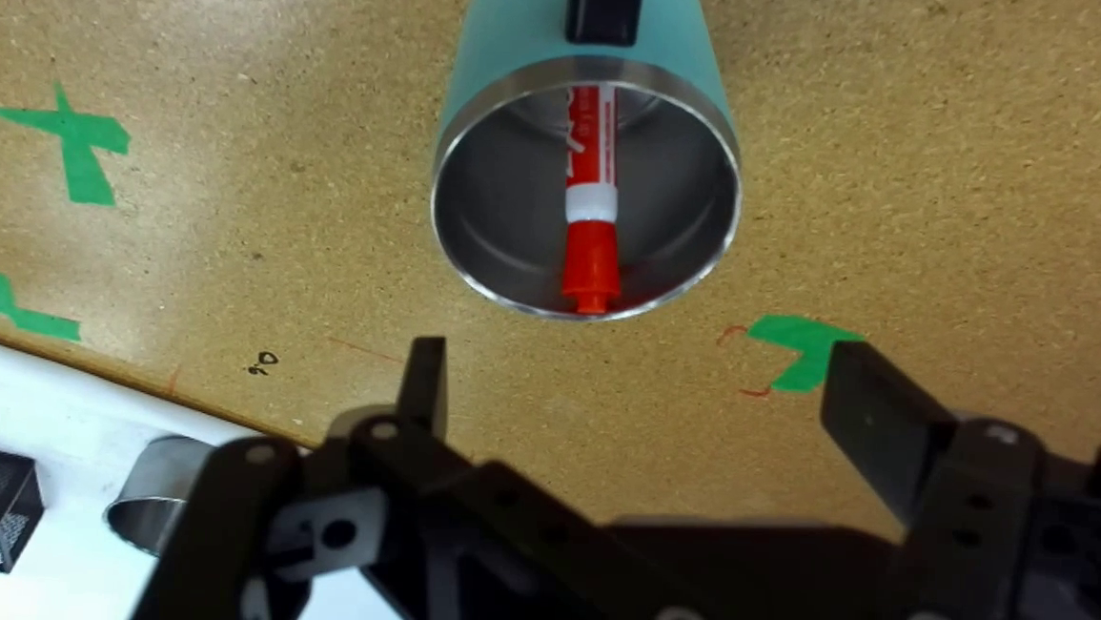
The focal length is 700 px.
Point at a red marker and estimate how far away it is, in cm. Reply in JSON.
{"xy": [592, 265], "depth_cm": 21.4}
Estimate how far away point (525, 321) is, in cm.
40.1
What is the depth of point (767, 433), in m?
0.46
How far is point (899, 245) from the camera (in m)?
0.34
